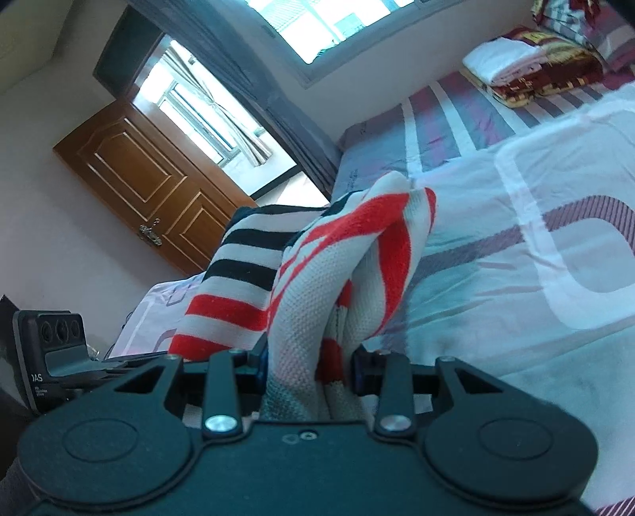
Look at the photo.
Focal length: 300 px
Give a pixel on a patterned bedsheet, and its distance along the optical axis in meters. (x=535, y=237), 0.19 metres
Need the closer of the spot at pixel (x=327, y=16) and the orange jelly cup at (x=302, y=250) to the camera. No orange jelly cup in this image
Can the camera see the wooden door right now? Yes
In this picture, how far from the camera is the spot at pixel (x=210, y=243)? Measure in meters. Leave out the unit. 2.22
